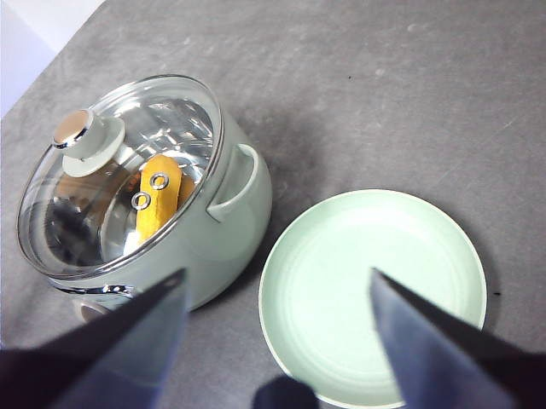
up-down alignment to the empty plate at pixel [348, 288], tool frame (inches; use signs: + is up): -6
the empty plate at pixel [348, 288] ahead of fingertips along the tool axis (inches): 8
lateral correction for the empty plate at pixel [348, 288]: right
